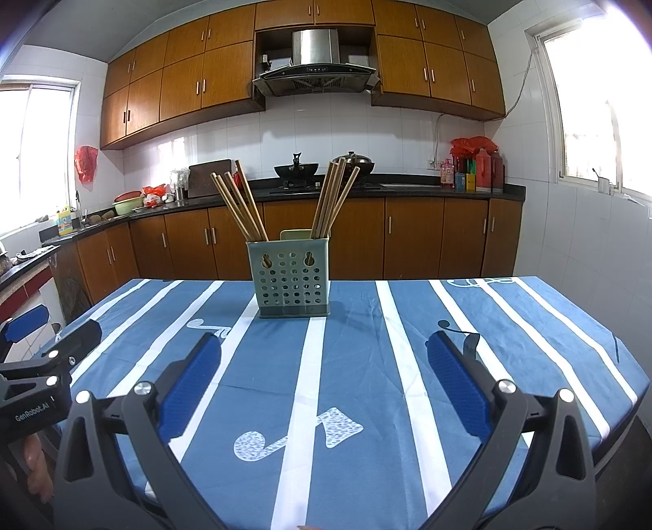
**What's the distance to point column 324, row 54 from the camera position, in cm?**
135.3 centimeters

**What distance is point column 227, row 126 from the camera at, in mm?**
1809 millimeters

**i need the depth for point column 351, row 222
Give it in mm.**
1539 millimeters

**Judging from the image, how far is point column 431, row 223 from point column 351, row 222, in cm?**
54.6 centimeters

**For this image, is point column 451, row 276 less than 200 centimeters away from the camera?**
Yes

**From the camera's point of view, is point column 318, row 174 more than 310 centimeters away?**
No

